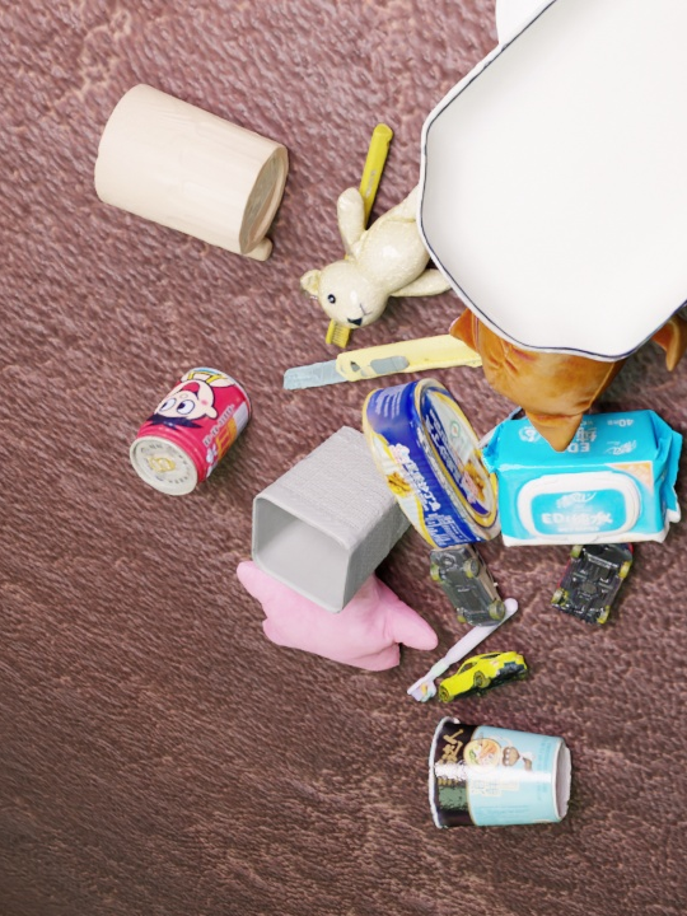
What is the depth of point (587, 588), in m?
0.930
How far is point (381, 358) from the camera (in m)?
0.878
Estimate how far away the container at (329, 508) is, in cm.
93.4
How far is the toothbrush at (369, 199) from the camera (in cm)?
82.2
